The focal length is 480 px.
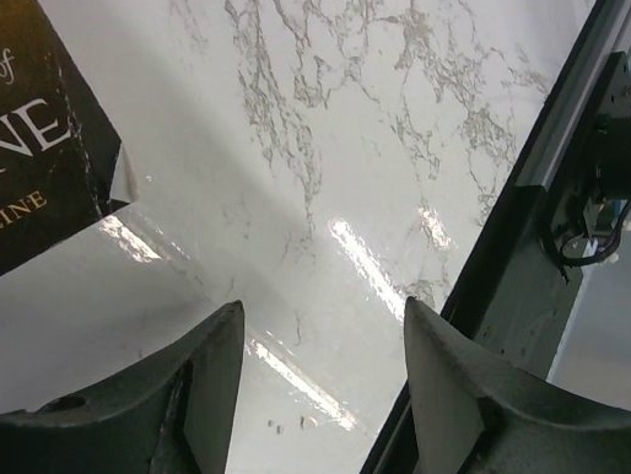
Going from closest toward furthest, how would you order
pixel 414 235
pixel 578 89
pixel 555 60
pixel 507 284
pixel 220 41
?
1. pixel 220 41
2. pixel 414 235
3. pixel 507 284
4. pixel 555 60
5. pixel 578 89

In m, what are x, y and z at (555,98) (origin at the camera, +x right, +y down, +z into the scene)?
(0.177, -0.102, 0.351)

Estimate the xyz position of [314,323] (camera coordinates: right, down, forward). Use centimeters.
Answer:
(0.0, 3.4, 18.8)

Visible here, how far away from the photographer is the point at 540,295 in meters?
0.328

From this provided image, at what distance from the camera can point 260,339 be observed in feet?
0.559

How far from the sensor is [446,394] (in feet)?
0.307

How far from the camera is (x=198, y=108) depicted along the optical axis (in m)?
0.148

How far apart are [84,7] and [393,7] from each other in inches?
5.07

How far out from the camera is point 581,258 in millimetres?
351

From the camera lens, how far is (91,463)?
0.054 meters

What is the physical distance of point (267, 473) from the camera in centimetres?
17.7

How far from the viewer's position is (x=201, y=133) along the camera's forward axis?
0.149 metres

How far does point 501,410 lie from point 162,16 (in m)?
0.132

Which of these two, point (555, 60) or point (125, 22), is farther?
point (555, 60)

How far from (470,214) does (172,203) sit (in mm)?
175

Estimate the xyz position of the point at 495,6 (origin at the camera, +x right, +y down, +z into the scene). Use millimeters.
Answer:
(99, -127, 265)

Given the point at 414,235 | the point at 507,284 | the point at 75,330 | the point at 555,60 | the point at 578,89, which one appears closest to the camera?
the point at 75,330

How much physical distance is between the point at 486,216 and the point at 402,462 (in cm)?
14.3

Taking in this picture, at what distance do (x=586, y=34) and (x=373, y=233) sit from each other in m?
0.293

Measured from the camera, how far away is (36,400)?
12.2cm

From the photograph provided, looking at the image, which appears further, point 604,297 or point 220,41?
point 604,297

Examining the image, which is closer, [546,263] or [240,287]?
[240,287]

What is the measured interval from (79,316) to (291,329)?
0.076 metres
